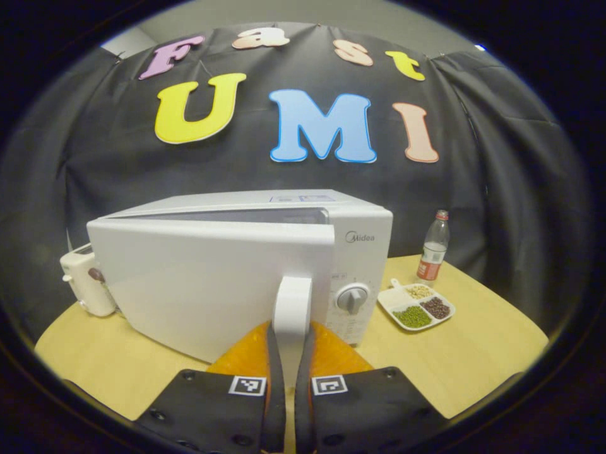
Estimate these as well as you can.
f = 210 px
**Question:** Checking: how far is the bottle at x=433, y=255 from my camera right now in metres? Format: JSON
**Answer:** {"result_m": 0.446}

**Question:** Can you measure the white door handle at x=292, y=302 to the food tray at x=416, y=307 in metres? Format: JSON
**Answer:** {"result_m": 0.420}

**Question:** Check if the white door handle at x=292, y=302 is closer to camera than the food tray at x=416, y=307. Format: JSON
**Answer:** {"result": true}

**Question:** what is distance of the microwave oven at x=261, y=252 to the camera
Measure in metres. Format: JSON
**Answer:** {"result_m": 0.131}

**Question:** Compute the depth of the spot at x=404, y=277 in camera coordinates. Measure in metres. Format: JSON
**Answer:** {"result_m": 0.532}

